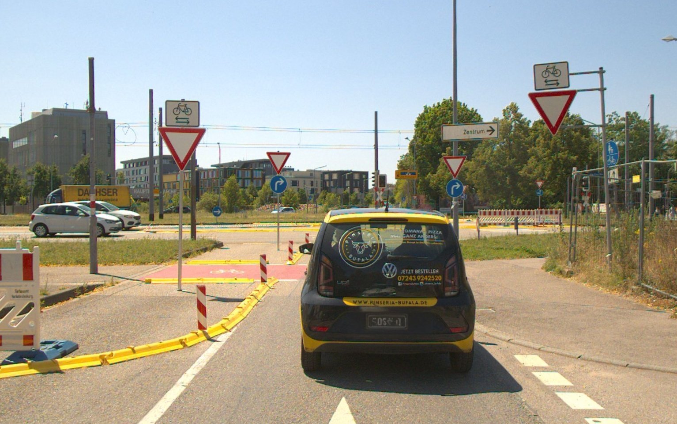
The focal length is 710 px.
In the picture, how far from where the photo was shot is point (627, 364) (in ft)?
22.7

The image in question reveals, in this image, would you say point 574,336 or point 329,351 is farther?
point 574,336

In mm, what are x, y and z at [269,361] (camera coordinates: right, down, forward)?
(-682, 1408, 7072)

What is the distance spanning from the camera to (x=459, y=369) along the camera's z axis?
21.3 feet

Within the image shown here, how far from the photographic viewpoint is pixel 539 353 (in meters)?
7.42

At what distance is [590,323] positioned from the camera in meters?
8.86

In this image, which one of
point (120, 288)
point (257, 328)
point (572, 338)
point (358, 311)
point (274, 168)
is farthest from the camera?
point (274, 168)

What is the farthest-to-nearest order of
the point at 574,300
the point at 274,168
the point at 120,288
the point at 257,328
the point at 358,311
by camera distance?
the point at 274,168 > the point at 120,288 > the point at 574,300 > the point at 257,328 > the point at 358,311

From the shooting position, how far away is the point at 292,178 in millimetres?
24588

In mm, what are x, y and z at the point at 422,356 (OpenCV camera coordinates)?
(814, 1339, 6934)

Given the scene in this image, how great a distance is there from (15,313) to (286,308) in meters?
3.77

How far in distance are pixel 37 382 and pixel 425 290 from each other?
144 inches

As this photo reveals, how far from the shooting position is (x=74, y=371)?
6972 millimetres

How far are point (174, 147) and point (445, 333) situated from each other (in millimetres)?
8296

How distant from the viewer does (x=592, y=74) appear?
1250 centimetres

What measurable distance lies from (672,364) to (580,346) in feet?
3.36

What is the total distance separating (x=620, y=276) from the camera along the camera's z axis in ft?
37.6

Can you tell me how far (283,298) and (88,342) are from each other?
13.7 feet

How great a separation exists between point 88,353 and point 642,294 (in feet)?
25.1

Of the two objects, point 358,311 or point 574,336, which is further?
point 574,336

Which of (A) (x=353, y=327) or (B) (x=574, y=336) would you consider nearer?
(A) (x=353, y=327)

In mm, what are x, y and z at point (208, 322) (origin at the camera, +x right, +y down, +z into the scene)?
(-1590, 1292, 8750)

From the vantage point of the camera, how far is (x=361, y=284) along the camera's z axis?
6.09 meters
